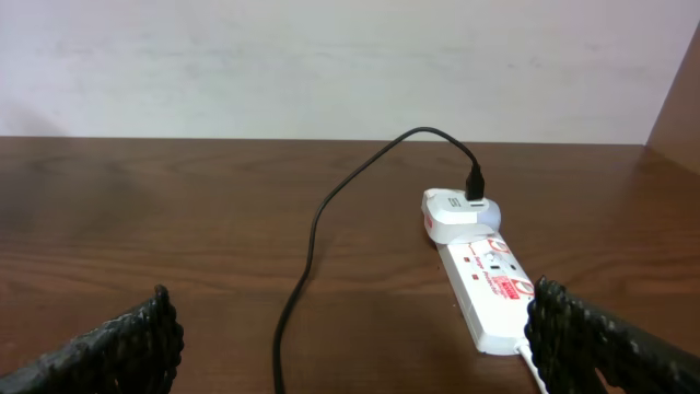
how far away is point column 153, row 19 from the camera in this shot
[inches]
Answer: 20.3 in
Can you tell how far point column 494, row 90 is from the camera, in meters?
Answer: 0.581 m
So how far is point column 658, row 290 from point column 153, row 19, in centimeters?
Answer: 70.0 cm
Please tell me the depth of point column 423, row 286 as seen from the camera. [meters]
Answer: 0.333 m
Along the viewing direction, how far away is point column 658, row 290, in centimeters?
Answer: 33.3 cm
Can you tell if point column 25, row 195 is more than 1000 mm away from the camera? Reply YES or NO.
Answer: NO
